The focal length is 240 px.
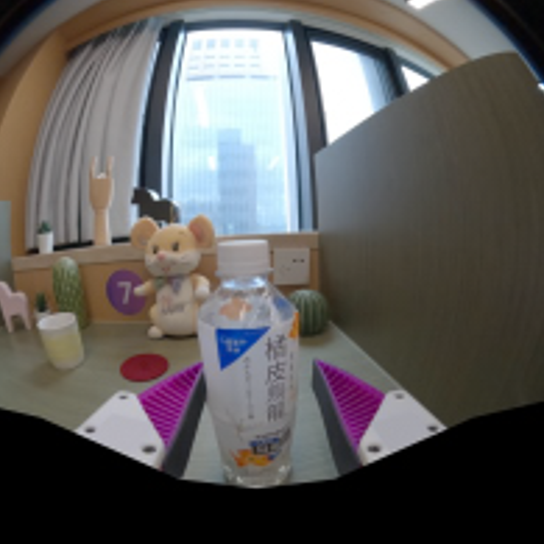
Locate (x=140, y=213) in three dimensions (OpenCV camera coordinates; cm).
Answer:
(-34.3, -15.4, 56.3)

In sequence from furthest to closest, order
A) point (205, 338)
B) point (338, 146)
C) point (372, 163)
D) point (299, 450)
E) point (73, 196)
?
1. point (73, 196)
2. point (338, 146)
3. point (372, 163)
4. point (299, 450)
5. point (205, 338)

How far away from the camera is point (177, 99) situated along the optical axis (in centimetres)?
100.2

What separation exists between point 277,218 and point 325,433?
1.128 meters

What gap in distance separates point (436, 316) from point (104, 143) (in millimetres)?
1146

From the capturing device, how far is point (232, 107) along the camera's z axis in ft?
3.558

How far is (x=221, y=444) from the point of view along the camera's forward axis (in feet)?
0.483

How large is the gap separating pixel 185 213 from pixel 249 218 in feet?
1.075

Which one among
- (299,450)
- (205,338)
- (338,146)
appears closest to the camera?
(205,338)

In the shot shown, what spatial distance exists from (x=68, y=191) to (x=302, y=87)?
121.6 cm

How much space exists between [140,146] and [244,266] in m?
1.119

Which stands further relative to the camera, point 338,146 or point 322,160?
point 322,160

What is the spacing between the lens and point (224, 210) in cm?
118.4

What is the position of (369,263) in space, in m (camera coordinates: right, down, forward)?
(0.160, -0.013, 0.378)

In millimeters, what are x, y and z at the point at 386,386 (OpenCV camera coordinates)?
(169, 166, 298)

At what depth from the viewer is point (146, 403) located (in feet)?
0.298

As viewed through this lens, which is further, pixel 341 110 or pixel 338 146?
pixel 341 110

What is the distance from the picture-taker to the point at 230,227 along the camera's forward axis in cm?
120.7

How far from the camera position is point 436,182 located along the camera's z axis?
20.3 cm

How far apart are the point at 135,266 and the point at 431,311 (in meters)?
0.597

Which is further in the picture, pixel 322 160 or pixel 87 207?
pixel 87 207

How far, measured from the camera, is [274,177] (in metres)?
1.212

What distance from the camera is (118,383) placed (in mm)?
298
